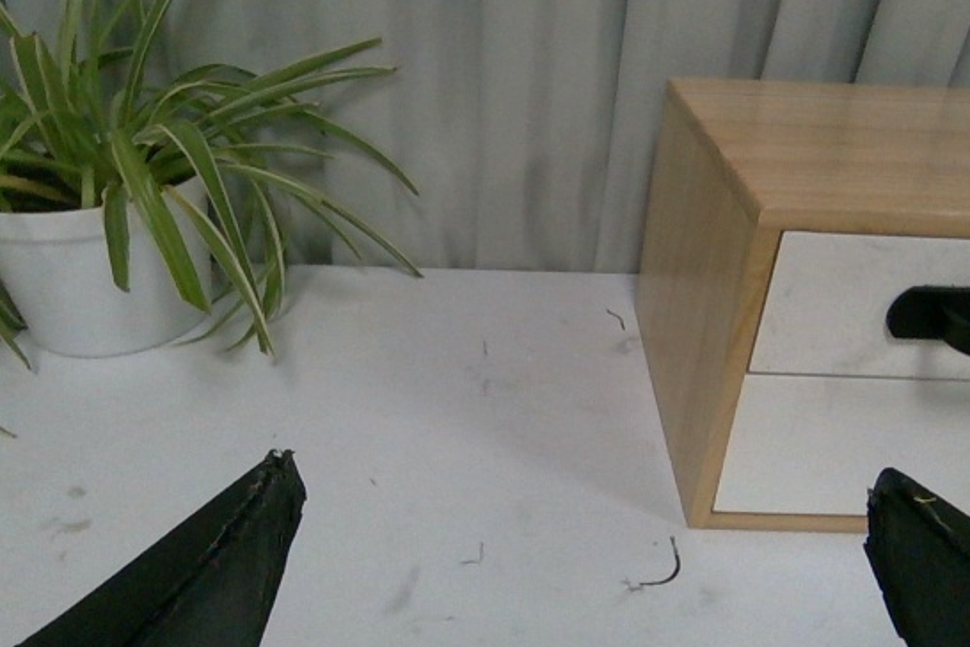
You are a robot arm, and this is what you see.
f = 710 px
the drawer near (848, 304) side-to-side offset = right by 0.156 m
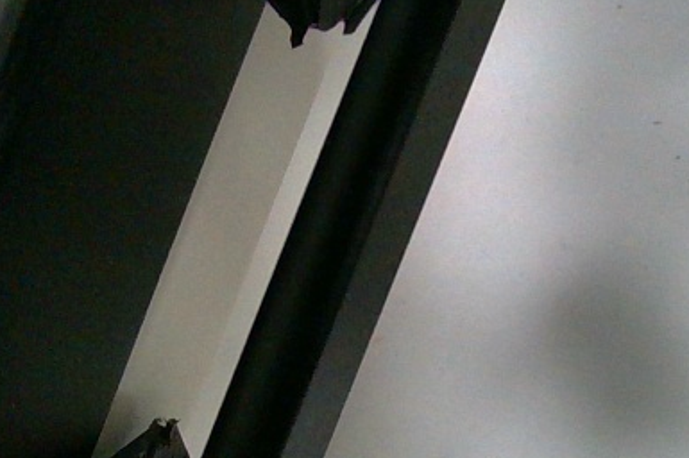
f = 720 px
the drawer near (380, 74) side-to-side offset = left by 0.011 m
